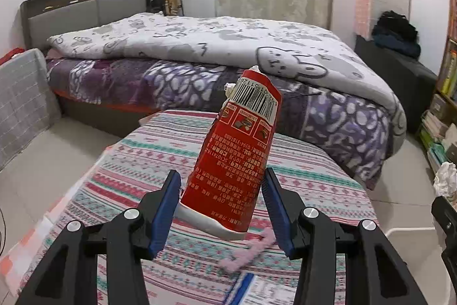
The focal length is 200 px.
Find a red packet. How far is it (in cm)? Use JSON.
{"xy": [219, 198], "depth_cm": 9.4}
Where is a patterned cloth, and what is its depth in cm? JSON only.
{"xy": [187, 287], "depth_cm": 21.5}
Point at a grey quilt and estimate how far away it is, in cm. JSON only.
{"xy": [307, 54], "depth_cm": 56.9}
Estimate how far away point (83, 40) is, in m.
1.07
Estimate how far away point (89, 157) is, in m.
0.80
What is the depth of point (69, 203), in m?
0.31
